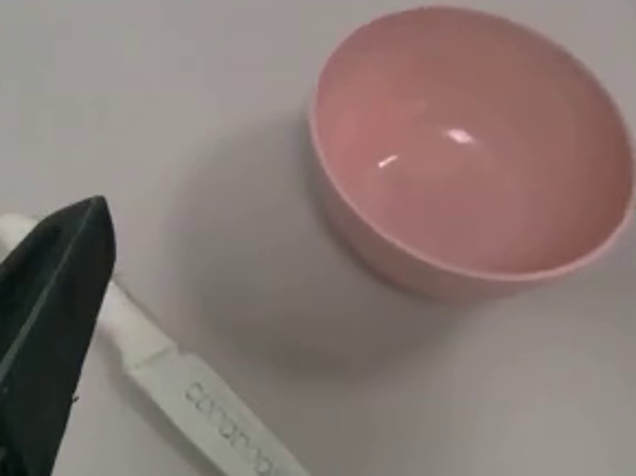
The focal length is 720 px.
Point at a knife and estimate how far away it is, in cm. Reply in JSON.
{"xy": [172, 384], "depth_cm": 29.9}
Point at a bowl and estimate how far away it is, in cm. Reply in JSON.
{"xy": [468, 145], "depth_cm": 38.2}
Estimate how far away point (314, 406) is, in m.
0.315
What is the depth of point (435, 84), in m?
0.370
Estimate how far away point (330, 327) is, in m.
0.336
